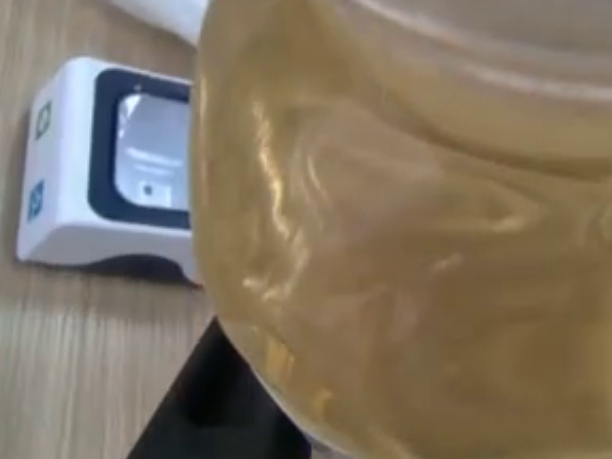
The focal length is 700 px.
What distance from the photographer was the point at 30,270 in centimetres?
35.5

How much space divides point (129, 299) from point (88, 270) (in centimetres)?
2.5

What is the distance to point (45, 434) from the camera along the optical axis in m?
0.329

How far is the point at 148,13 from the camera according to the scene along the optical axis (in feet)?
1.458

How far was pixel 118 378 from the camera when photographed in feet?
1.171

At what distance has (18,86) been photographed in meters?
0.388

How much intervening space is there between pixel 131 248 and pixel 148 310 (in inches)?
1.72

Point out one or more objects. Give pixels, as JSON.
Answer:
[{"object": "clear bottle", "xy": [568, 250]}]

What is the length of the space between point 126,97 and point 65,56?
0.077m

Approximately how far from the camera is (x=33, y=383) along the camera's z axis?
0.335 meters

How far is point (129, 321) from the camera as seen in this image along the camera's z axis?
371mm

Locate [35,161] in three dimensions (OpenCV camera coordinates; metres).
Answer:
(-0.123, -0.032, 0.352)

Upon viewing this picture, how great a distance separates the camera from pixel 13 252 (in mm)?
354

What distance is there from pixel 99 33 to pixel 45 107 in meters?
0.095

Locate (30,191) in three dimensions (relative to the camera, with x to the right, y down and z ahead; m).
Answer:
(-0.124, -0.018, 0.352)
